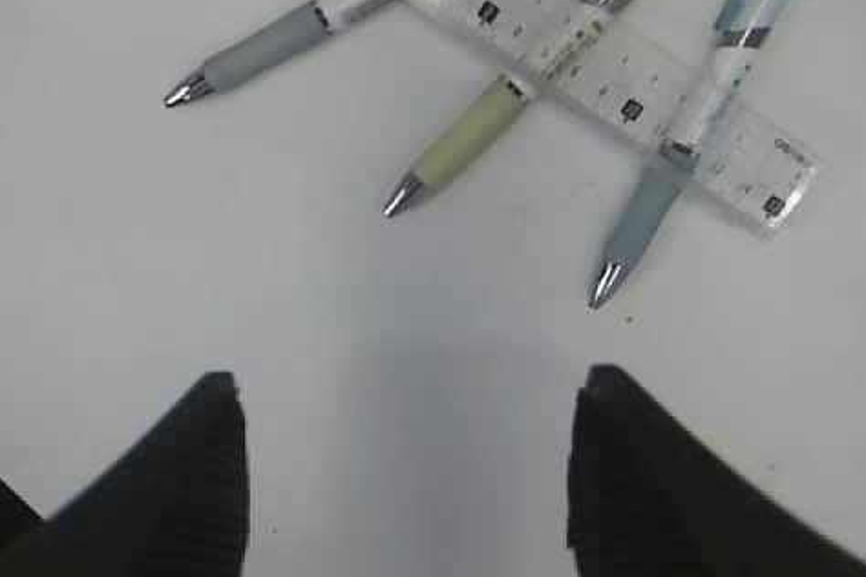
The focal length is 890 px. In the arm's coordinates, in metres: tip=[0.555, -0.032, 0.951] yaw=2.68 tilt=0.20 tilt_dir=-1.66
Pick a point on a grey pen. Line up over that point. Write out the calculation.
Grey pen: pixel (304, 31)
Going straight down, the gripper lands at: (432, 170)
Offset right in the image ≈ -0.038 m
Offset up in the image ≈ 0.041 m
Image right, in the arm's axes = (cos(yaw), sin(yaw)) = (cos(2.68), sin(2.68)) = (-0.895, 0.445)
Image up, in the arm's axes = (-sin(yaw), cos(yaw)) = (-0.445, -0.895)
Move = offset right * image right + offset up * image up = -0.038 * (-0.895, 0.445) + 0.041 * (-0.445, -0.895) = (0.016, -0.054) m
Goal = tip + move = (0.555, -0.032) + (0.016, -0.054) = (0.571, -0.086) m
Distance to move = sqrt(0.016^2 + (-0.054)^2) = 0.056 m
Lined up before moving (within 0.02 m)? 0.056 >= 0.02, so no
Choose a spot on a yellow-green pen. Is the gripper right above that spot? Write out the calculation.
Yellow-green pen: pixel (468, 128)
Going straight down, the gripper lands at: (432, 170)
Offset right in the image ≈ 0.010 m
Offset up in the image ≈ 0.013 m
Image right, in the arm's axes = (cos(yaw), sin(yaw)) = (cos(2.68), sin(2.68)) = (-0.895, 0.445)
Image up, in the arm's axes = (-sin(yaw), cos(yaw)) = (-0.445, -0.895)
Move = offset right * image right + offset up * image up = 0.010 * (-0.895, 0.445) + 0.013 * (-0.445, -0.895) = (-0.015, -0.007) m
Goal = tip + move = (0.555, -0.032) + (-0.015, -0.007) = (0.540, -0.039) m
Distance to move = sqrt((-0.015)^2 + (-0.007)^2) = 0.017 m
Lined up (within 0.02 m)? 0.017 < 0.02, so yes
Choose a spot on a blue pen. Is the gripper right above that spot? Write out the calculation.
Blue pen: pixel (651, 196)
Going straight down, the gripper lands at: (432, 170)
Offset right in the image ≈ 0.066 m
Offset up in the image ≈ -0.006 m
Image right, in the arm's axes = (cos(yaw), sin(yaw)) = (cos(2.68), sin(2.68)) = (-0.895, 0.445)
Image up, in the arm's axes = (-sin(yaw), cos(yaw)) = (-0.445, -0.895)
Move = offset right * image right + offset up * image up = 0.066 * (-0.895, 0.445) + (-0.006) * (-0.445, -0.895) = (-0.056, 0.035) m
Goal = tip + move = (0.555, -0.032) + (-0.056, 0.035) = (0.499, 0.003) m
Distance to move = sqrt((-0.056)^2 + 0.035^2) = 0.066 m
Lined up (within 0.02 m)? 0.066 >= 0.02, so no
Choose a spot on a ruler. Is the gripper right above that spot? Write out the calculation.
Ruler: pixel (623, 92)
Going straight down, the gripper lands at: (432, 170)
Offset right in the image ≈ 0.056 m
Offset up in the image ≈ 0.024 m
Image right, in the arm's axes = (cos(yaw), sin(yaw)) = (cos(2.68), sin(2.68)) = (-0.895, 0.445)
Image up, in the arm's axes = (-sin(yaw), cos(yaw)) = (-0.445, -0.895)
Move = offset right * image right + offset up * image up = 0.056 * (-0.895, 0.445) + 0.024 * (-0.445, -0.895) = (-0.061, 0.003) m
Goal = tip + move = (0.555, -0.032) + (-0.061, 0.003) = (0.494, -0.029) m
Distance to move = sqrt((-0.061)^2 + 0.003^2) = 0.061 m
Lined up (within 0.02 m)? 0.061 >= 0.02, so no
